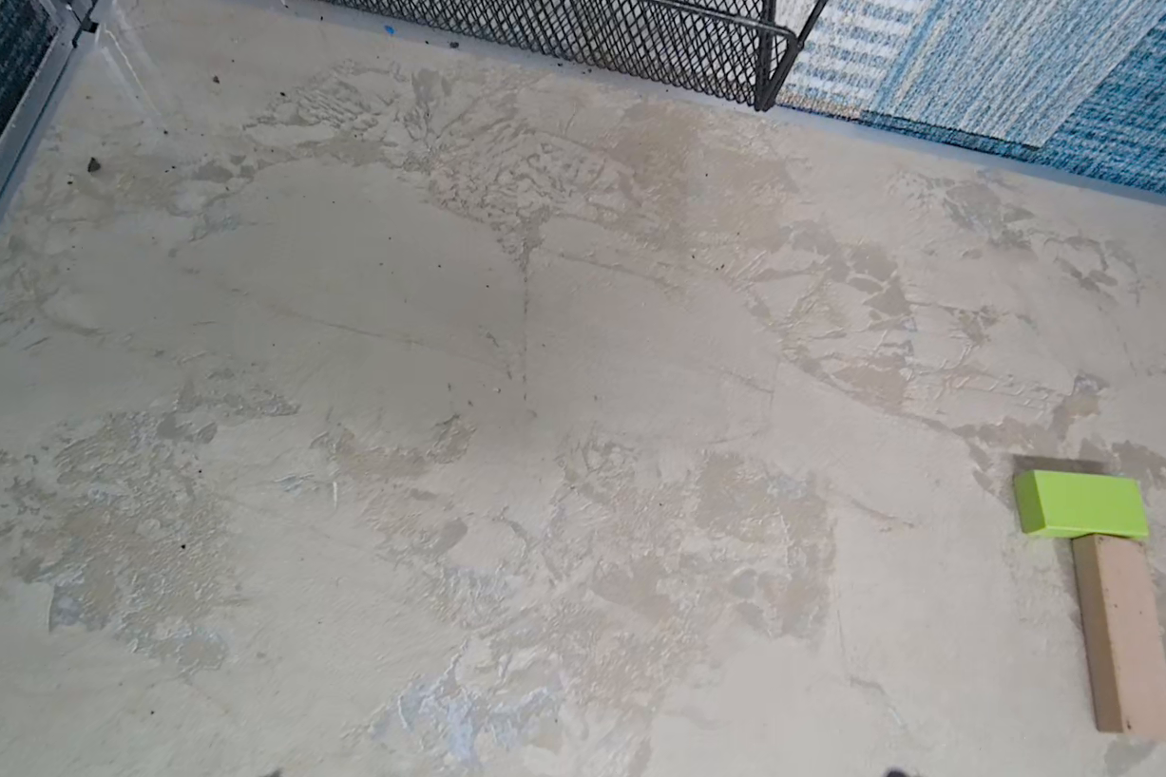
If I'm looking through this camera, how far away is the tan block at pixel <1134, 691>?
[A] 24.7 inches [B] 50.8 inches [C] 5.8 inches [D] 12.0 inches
D
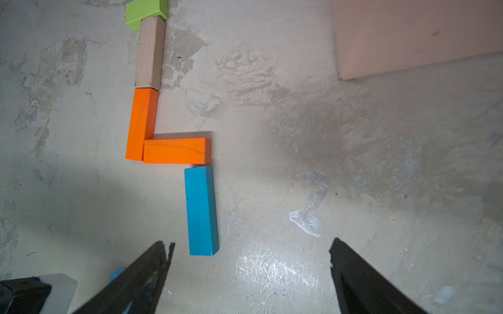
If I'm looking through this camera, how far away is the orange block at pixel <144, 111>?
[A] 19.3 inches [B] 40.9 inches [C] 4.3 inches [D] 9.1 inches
D
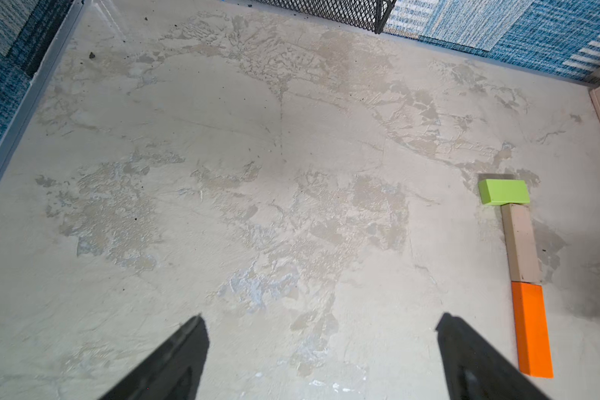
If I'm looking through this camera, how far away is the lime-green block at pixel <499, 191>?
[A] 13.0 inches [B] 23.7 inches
A
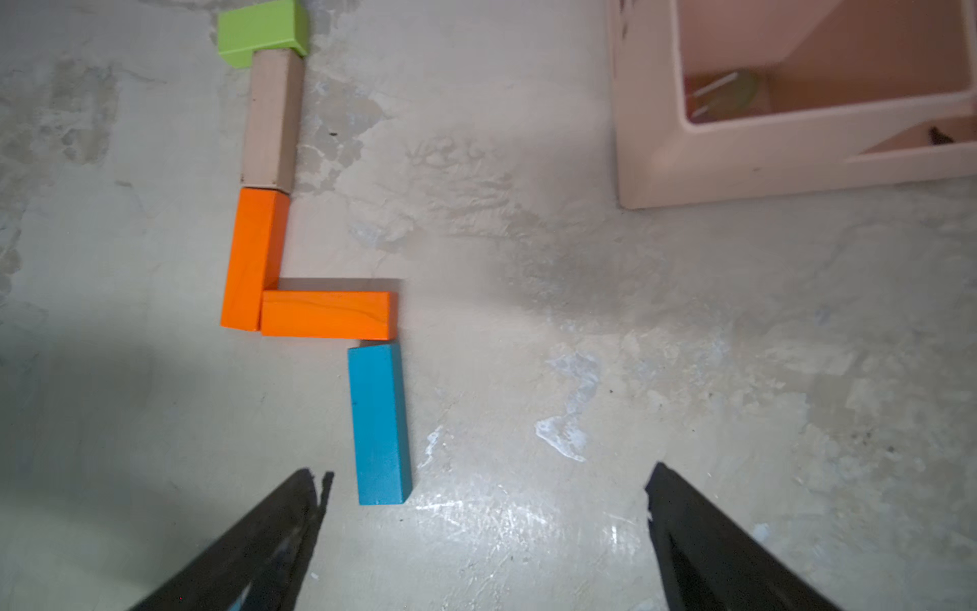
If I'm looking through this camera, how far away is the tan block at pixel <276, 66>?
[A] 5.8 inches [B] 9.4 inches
B
